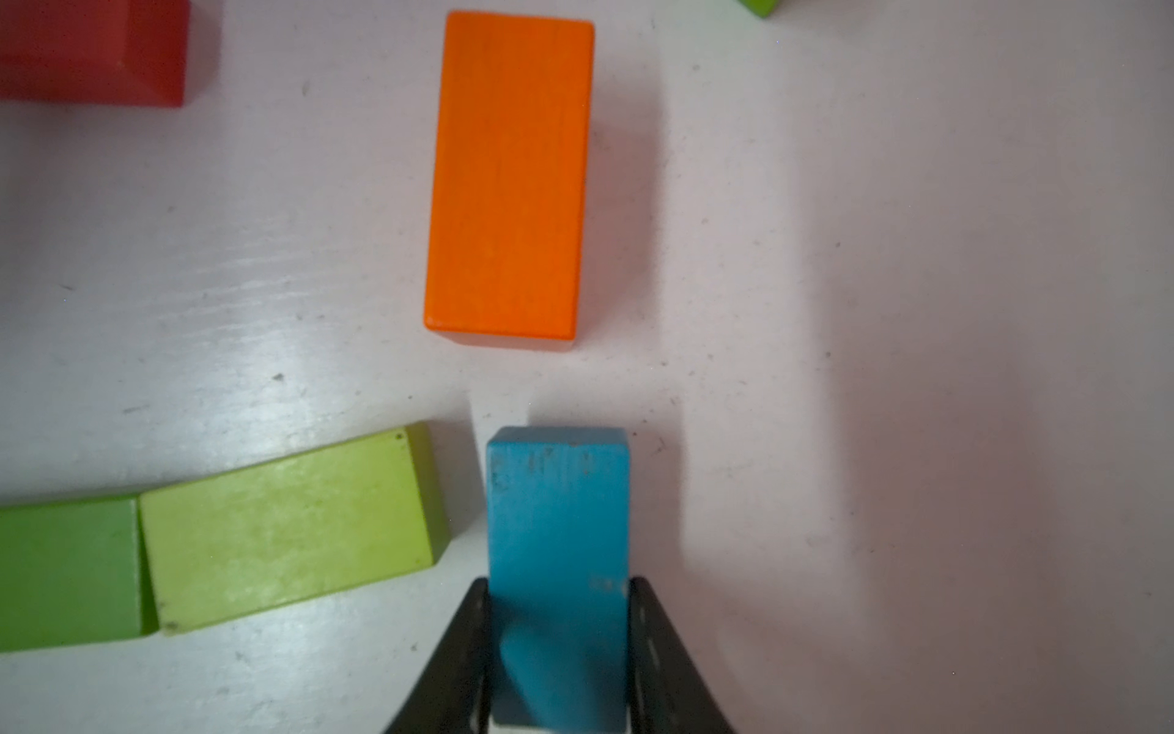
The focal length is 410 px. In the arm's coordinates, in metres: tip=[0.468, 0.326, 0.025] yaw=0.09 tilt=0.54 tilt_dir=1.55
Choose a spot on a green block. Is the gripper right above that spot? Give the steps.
Green block: at (324, 521)
Going straight down, the gripper lands at: (570, 600)
Gap right in the image ≈ -0.055 m
Gap up in the image ≈ 0.018 m
Image right, in the arm's axes = (cos(yaw), sin(yaw)) = (cos(0.09), sin(0.09)) = (0.996, 0.090)
Image up, in the arm's axes = (-sin(yaw), cos(yaw)) = (-0.090, 0.996)
Move = gap right × image right + gap up × image up = -0.055 × (0.996, 0.090) + 0.018 × (-0.090, 0.996) = (-0.056, 0.013) m
Target = tip + move = (0.468, 0.326) + (-0.056, 0.013) = (0.412, 0.339) m
Length of the move = √((-0.056)² + 0.013²) = 0.057 m
Lined up (within 0.02 m)? 0.057 ≥ 0.02, so no
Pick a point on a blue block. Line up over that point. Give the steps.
Blue block: at (556, 470)
Going straight down, the gripper lands at: (570, 600)
Gap right in the image ≈ -0.004 m
Gap up in the image ≈ 0.031 m
Image right, in the arm's axes = (cos(yaw), sin(yaw)) = (cos(0.09), sin(0.09)) = (0.996, 0.090)
Image up, in the arm's axes = (-sin(yaw), cos(yaw)) = (-0.090, 0.996)
Move = gap right × image right + gap up × image up = -0.004 × (0.996, 0.090) + 0.031 × (-0.090, 0.996) = (-0.007, 0.031) m
Target = tip + move = (0.468, 0.326) + (-0.007, 0.031) = (0.461, 0.357) m
Length of the move = √((-0.007)² + 0.031²) = 0.032 m
Lined up before the move (within 0.02 m)? 0.032 ≥ 0.02, so no
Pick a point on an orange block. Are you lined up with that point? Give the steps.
Orange block: at (515, 77)
Going straight down, the gripper lands at: (570, 600)
Gap right in the image ≈ -0.013 m
Gap up in the image ≈ 0.102 m
Image right, in the arm's axes = (cos(yaw), sin(yaw)) = (cos(0.09), sin(0.09)) = (0.996, 0.090)
Image up, in the arm's axes = (-sin(yaw), cos(yaw)) = (-0.090, 0.996)
Move = gap right × image right + gap up × image up = -0.013 × (0.996, 0.090) + 0.102 × (-0.090, 0.996) = (-0.022, 0.100) m
Target = tip + move = (0.468, 0.326) + (-0.022, 0.100) = (0.446, 0.426) m
Length of the move = √((-0.022)² + 0.100²) = 0.102 m
Lined up (within 0.02 m)? 0.102 ≥ 0.02, so no
